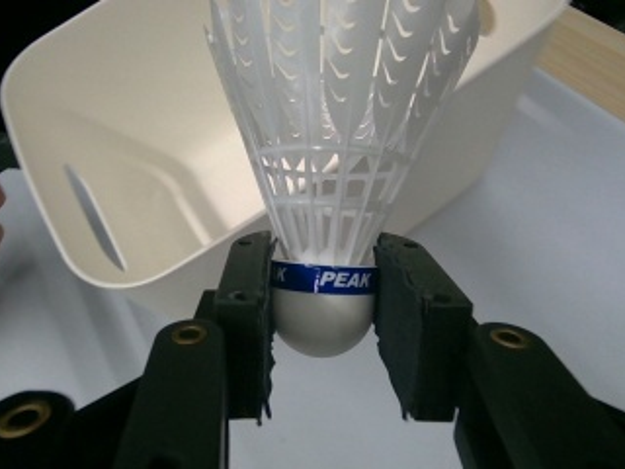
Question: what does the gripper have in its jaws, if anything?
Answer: a white shuttlecock

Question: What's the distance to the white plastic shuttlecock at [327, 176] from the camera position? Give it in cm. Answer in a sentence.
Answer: In this image, the depth of the white plastic shuttlecock at [327, 176] is roughly 7.5 cm.

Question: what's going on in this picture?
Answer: a black gripper is holding a white shuttlecock by its base, with a cream-colored plastic bin behind it on a white surface.

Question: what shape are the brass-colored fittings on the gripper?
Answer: round, like little rings

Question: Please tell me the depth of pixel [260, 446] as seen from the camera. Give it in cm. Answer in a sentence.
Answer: The distance from the camera to pixel [260, 446] is 26.3 cm.

